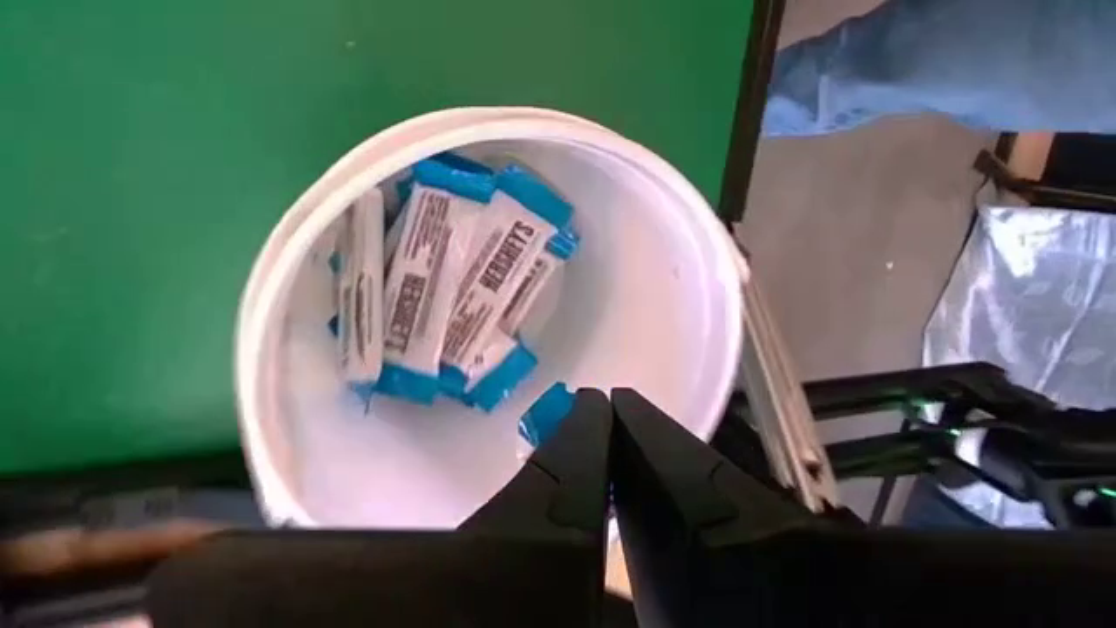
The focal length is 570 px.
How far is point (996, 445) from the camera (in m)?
0.39
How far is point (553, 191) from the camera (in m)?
0.23
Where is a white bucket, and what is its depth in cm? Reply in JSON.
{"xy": [393, 468], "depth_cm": 19.6}
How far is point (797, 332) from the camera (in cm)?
150.5
